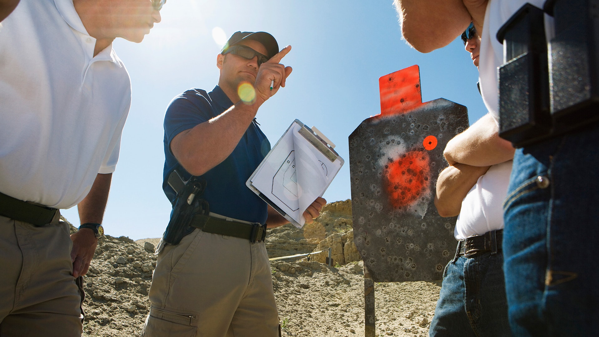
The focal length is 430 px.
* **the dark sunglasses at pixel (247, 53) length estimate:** 0.15 m
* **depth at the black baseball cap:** 1.55 m
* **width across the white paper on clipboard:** 0.22 m
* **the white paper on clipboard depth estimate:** 1.38 m
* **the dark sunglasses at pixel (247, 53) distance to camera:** 1.52 m
